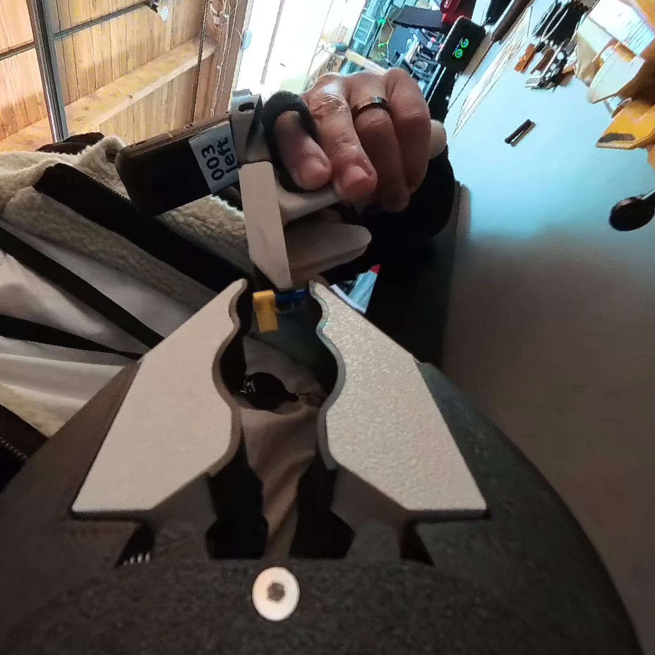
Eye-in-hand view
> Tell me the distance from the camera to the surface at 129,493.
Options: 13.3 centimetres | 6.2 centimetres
6.2 centimetres
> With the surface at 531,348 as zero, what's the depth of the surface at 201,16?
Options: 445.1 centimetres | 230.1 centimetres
445.1 centimetres
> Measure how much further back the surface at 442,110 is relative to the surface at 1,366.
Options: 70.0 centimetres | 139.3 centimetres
70.0 centimetres
